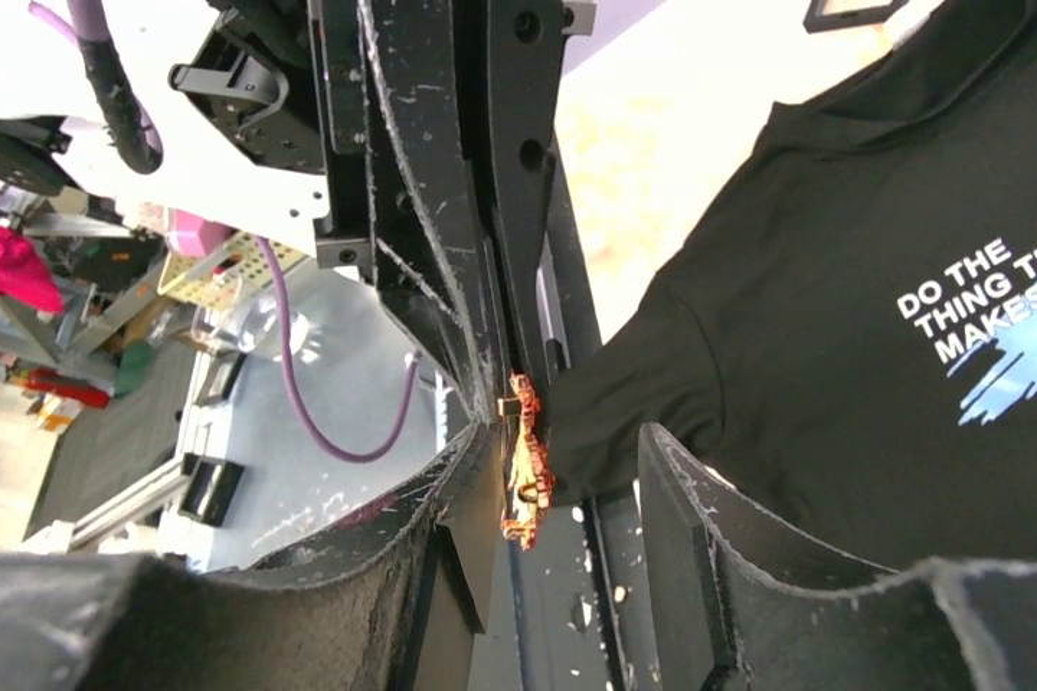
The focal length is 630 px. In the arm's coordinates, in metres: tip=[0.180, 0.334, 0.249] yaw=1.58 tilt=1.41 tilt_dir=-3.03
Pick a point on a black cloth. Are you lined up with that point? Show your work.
Black cloth: at (902, 346)
Spot straight below the gripper: (817, 577)
Gap right in the image ≈ 0.068 m
Gap up in the image ≈ 0.116 m
Image right, in the arm's axes = (cos(yaw), sin(yaw)) = (cos(1.58), sin(1.58)) = (-0.009, 1.000)
Image up, in the arm's axes = (-sin(yaw), cos(yaw)) = (-1.000, -0.009)
Move = gap right × image right + gap up × image up = 0.068 × (-0.009, 1.000) + 0.116 × (-1.000, -0.009) = (-0.117, 0.067) m
Goal = tip + move = (0.180, 0.334) + (-0.117, 0.067) = (0.063, 0.401) m
Distance to move = √((-0.117)² + 0.067²) = 0.135 m
Lined up (within 0.02 m)? 0.135 ≥ 0.02, so no
